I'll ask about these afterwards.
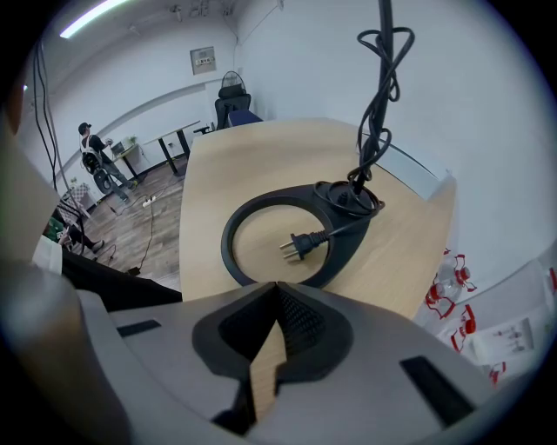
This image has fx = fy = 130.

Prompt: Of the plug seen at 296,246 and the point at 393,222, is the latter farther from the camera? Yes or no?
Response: Yes.

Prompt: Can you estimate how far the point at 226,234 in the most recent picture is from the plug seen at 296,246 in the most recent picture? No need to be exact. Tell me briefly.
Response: About 8 centimetres apart.

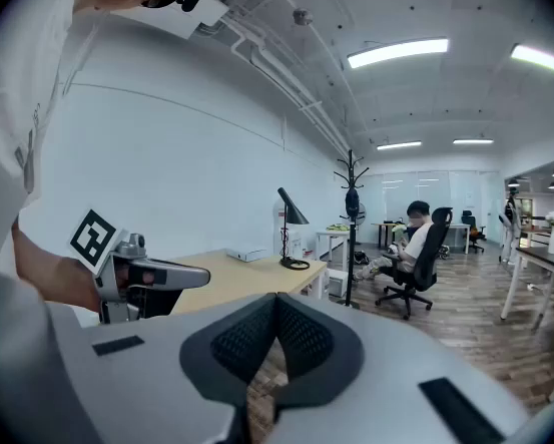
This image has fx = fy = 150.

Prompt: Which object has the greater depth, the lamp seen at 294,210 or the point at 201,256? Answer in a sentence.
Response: That's the point at 201,256.

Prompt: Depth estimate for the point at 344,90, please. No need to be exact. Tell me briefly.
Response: 255 centimetres.

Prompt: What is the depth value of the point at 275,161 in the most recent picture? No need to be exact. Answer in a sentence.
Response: The point at 275,161 in the most recent picture sits about 215 centimetres away.

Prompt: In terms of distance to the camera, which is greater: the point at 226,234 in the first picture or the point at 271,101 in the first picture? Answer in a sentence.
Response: The point at 271,101 in the first picture is the farther one.

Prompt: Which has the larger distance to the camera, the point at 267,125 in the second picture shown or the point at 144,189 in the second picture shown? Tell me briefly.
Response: Probably the point at 267,125 in the second picture shown.

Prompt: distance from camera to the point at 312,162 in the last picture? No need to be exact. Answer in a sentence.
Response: It's 306 centimetres away.

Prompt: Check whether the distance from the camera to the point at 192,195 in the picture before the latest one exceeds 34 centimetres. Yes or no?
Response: No.

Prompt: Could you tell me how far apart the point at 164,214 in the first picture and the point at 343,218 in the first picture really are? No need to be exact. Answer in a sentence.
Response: I get 197 centimetres.

